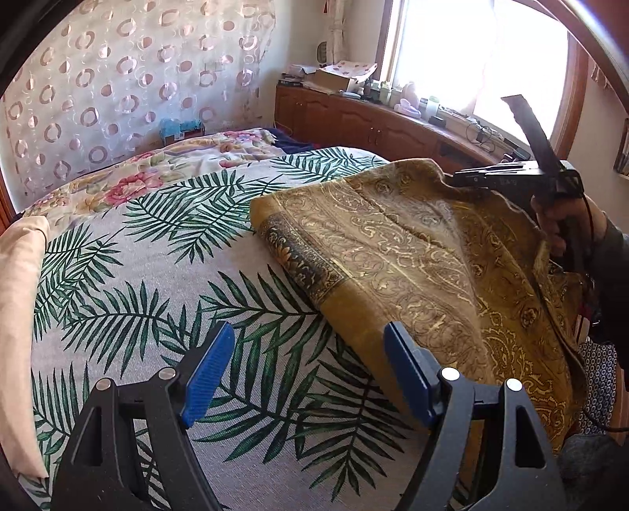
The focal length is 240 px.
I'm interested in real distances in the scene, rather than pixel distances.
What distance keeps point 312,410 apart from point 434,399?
0.259 ft

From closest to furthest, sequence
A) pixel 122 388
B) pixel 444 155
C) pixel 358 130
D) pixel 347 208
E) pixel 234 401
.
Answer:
pixel 122 388 → pixel 234 401 → pixel 347 208 → pixel 444 155 → pixel 358 130

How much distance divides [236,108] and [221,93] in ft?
0.621

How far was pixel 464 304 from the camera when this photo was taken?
13.8 cm

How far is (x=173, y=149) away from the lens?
36.69 inches

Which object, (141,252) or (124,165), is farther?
(124,165)

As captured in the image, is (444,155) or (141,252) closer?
(141,252)

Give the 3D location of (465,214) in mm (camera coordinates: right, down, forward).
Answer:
(172, -56, 224)

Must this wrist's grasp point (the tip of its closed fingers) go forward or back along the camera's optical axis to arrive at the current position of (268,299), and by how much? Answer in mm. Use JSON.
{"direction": "forward", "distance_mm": 39}

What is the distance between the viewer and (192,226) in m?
0.213

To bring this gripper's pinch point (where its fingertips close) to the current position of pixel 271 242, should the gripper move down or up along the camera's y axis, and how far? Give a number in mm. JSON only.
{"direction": "up", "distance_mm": 52}

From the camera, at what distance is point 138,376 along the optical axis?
0.112 metres

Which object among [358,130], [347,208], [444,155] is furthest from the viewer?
[358,130]

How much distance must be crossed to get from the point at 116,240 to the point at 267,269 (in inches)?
6.40

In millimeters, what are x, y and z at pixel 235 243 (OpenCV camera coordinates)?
(-63, -19, 204)

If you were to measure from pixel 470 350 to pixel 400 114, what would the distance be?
1.445m

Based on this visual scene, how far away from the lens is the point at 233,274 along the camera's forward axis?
0.592ft

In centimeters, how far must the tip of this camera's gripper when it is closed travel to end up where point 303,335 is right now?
2.6

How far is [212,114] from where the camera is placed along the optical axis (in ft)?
5.010

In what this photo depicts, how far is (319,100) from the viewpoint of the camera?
146.6cm

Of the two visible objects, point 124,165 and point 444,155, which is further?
point 444,155

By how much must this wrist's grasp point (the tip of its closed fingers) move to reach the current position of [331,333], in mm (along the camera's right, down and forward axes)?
(15, 11, 27)

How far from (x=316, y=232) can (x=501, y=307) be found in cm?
17.0

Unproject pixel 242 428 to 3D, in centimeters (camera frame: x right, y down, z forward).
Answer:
(-3.6, 8.9, 10.7)

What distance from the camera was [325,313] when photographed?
14.9 centimetres

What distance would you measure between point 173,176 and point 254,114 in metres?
1.348

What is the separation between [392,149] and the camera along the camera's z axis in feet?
4.118
